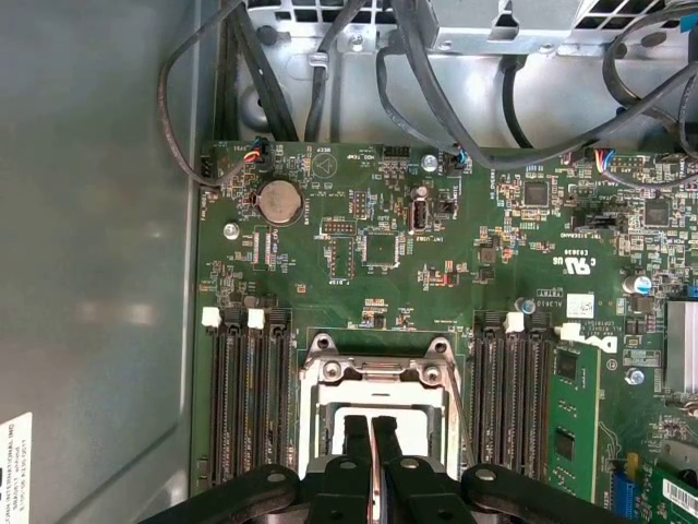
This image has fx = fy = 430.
From the viewpoint of this photo, the surface at column 59, row 248 is 11.7 centimetres away.
Of the two, the surface at column 425, row 348 and the surface at column 84, row 87, the one nearest the camera is the surface at column 84, row 87.
Of the surface at column 397, row 378 and the surface at column 125, row 206, the one farther from the camera is the surface at column 397, row 378.
Between the surface at column 549, row 299 and the surface at column 61, row 34, the more distant from the lens is the surface at column 549, row 299.
distance from the surface at column 397, row 378 to the surface at column 125, row 206 is roughly 13.4 centimetres
